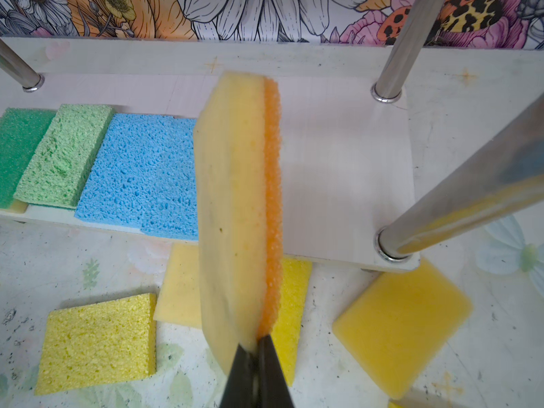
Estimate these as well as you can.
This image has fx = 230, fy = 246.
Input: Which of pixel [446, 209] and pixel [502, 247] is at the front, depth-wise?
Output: pixel [446, 209]
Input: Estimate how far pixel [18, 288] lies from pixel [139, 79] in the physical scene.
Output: about 29.4 cm
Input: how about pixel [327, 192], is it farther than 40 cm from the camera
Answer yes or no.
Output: no
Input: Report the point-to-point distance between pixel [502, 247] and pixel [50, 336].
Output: about 49.8 cm
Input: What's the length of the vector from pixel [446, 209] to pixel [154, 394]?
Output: about 29.4 cm
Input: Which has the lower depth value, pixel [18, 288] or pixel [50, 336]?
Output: pixel [50, 336]
